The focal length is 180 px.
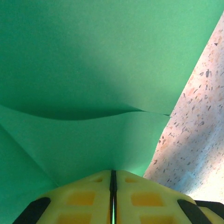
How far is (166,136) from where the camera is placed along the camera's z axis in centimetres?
10.8

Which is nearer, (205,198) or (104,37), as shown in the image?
(104,37)

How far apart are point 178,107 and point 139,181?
49 mm

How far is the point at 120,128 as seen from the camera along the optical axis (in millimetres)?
82

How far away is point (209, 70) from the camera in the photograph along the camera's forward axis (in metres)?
0.104

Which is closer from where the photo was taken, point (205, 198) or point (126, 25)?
point (126, 25)

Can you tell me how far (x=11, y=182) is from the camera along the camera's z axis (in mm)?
63

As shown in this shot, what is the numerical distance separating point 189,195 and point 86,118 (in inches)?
6.23

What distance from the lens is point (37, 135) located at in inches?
2.42

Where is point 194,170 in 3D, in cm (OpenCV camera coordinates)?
(7.2, 5.1, 15.7)

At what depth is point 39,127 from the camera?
6.1 centimetres

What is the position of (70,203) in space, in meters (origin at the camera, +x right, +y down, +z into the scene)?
(-0.015, 0.033, 0.065)

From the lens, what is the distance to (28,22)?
0.047m

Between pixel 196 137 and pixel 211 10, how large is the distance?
82 millimetres

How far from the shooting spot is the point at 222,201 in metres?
0.273

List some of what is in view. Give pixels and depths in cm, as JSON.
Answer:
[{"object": "paper", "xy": [79, 61], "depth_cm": 5.9}]

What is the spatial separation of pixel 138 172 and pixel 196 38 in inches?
3.05
